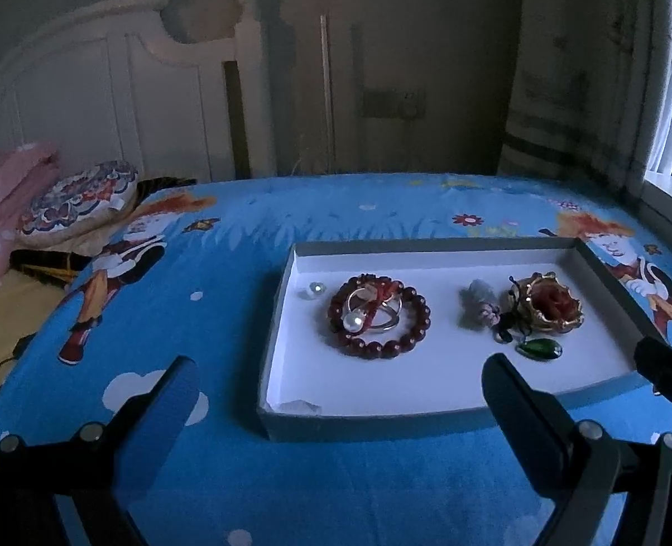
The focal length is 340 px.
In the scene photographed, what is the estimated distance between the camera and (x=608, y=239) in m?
0.355

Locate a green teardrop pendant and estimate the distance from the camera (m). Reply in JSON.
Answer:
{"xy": [542, 348], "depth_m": 0.216}

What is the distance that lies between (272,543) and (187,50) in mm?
1056

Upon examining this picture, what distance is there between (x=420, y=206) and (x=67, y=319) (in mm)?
436

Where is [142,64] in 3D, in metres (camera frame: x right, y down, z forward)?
(-0.584, -0.616, 0.768)

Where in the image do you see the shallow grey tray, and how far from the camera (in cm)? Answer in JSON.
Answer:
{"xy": [281, 432], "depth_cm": 17.4}

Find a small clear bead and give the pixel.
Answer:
[313,290]

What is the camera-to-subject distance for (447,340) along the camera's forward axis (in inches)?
9.44

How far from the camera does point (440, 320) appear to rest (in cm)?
25.7

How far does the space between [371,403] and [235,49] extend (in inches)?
35.96

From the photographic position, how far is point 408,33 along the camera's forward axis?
2.486ft

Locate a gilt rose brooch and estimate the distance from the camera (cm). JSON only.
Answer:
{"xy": [550, 305], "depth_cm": 22.9}

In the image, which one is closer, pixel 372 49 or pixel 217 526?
pixel 217 526

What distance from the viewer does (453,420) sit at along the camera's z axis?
165mm

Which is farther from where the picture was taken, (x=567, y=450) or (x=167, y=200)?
(x=167, y=200)

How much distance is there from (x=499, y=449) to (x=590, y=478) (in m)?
0.141

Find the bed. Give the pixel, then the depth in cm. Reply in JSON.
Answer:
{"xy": [342, 499], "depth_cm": 15.3}

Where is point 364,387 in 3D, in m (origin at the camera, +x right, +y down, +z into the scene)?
(0.018, 0.073, 0.213)

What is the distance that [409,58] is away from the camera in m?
0.798

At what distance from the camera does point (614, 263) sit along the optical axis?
30.8 centimetres

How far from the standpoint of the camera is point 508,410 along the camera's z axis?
0.286 ft

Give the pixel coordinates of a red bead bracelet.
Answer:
[380,315]

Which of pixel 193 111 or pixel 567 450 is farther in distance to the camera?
pixel 193 111
